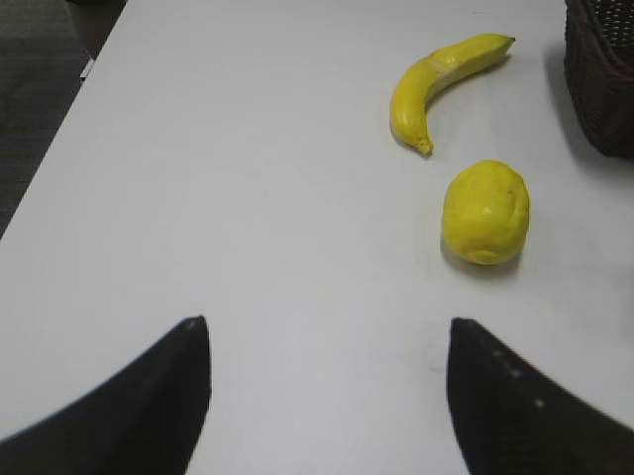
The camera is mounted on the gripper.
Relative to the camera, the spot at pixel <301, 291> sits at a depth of 368 mm.
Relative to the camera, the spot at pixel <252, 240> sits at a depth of 403 mm.
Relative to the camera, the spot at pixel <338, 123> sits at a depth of 477 mm.
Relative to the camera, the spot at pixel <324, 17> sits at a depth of 587 mm.
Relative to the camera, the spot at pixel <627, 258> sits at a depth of 351 mm.
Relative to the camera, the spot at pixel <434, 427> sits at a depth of 299 mm.
